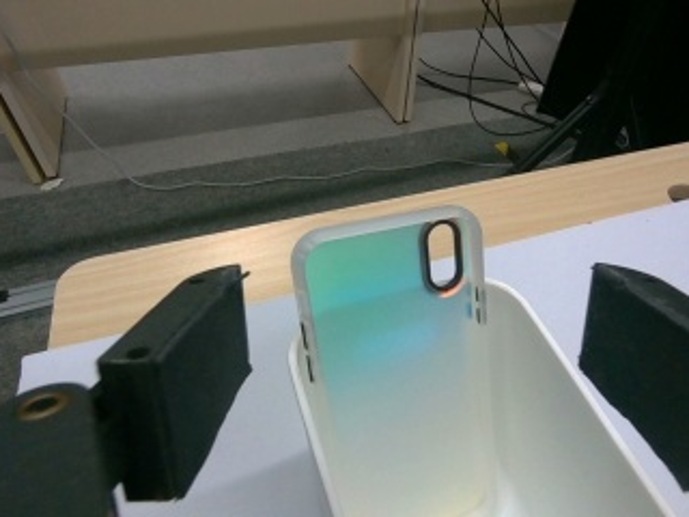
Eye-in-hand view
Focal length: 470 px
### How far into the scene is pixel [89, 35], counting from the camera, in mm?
I'd estimate 1277 millimeters.

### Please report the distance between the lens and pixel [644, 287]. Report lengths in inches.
The camera is 3.3 inches from pixel [644, 287].

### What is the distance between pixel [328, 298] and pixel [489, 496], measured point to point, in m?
0.136 meters

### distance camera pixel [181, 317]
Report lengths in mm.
78 millimeters, roughly.

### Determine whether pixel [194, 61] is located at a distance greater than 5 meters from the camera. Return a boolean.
False

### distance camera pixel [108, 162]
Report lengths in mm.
Estimated at 1587 millimeters.

